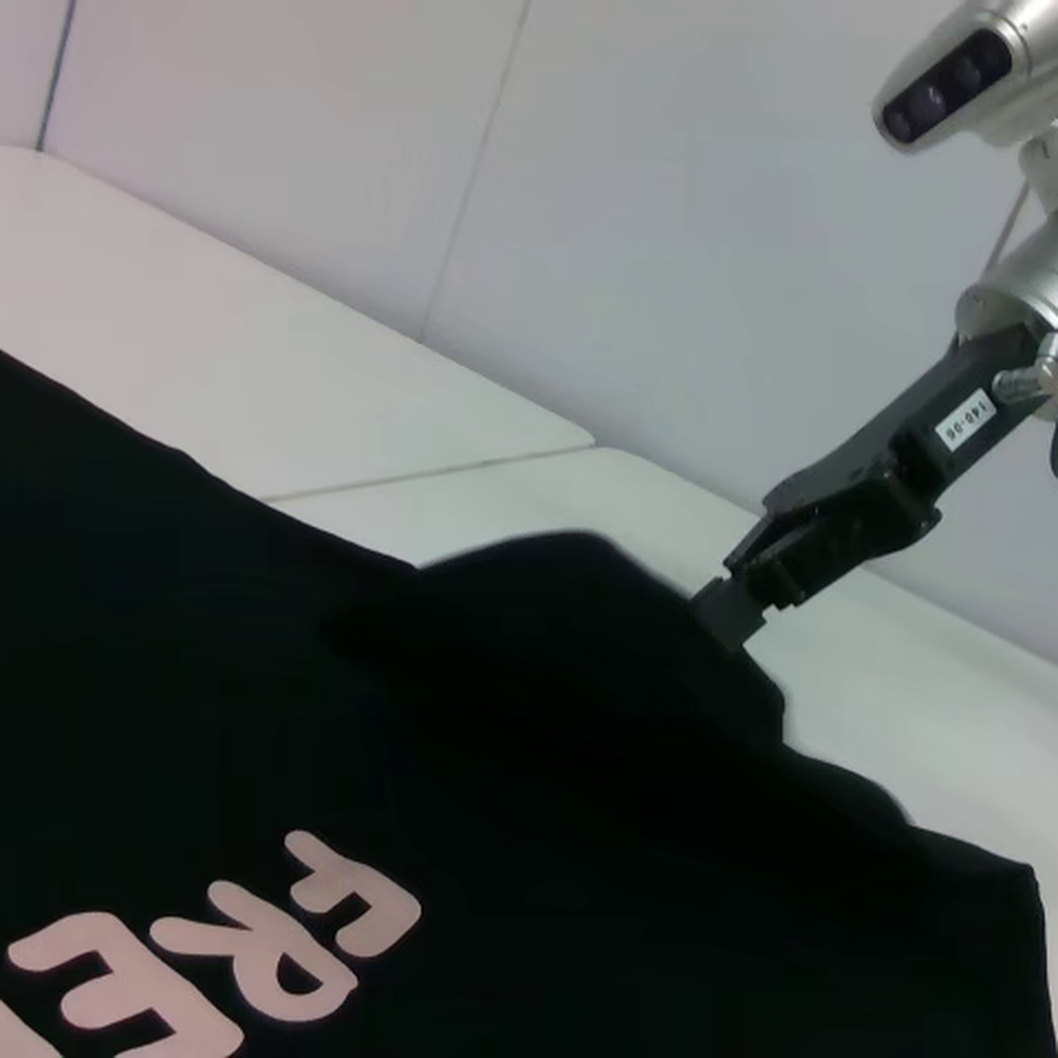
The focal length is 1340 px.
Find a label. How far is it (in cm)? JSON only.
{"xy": [966, 419], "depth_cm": 48.6}
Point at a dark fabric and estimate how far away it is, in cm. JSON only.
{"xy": [184, 677], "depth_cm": 44.8}
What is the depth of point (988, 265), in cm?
84.3
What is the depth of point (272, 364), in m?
0.811
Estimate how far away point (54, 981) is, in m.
0.307
